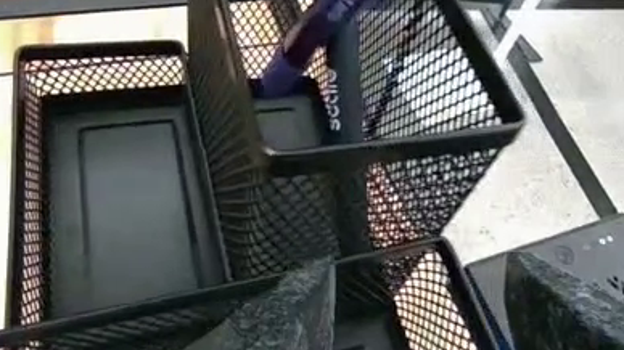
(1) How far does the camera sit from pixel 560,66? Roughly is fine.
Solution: Its depth is about 163cm.
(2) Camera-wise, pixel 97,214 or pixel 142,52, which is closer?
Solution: Pixel 97,214 is nearer.
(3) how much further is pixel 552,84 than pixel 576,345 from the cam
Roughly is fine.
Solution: It's 150cm farther away.
